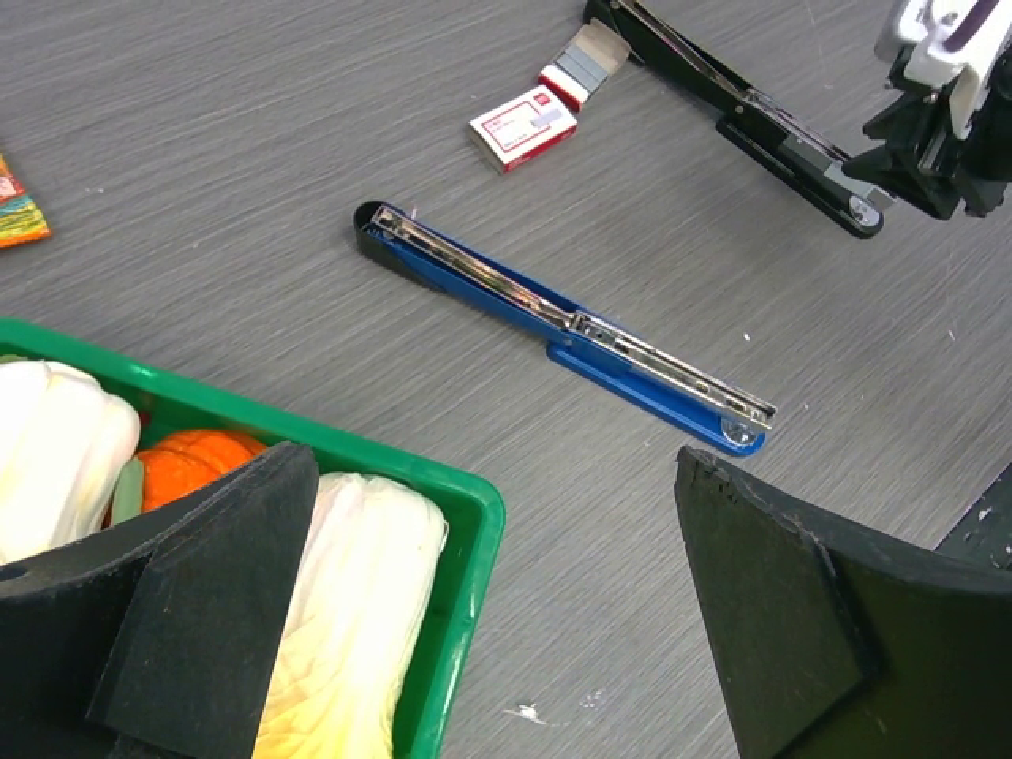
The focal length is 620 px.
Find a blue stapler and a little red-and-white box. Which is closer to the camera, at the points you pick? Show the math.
Blue stapler: pixel (589, 343), depth ≈ 37.2 cm
Little red-and-white box: pixel (517, 130), depth ≈ 41.8 cm
Depths: 37.2 < 41.8
Closer: blue stapler
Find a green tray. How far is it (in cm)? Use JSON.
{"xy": [174, 402], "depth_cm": 27.1}
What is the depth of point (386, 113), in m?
0.411
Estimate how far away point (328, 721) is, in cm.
22.9
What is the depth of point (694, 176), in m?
0.462
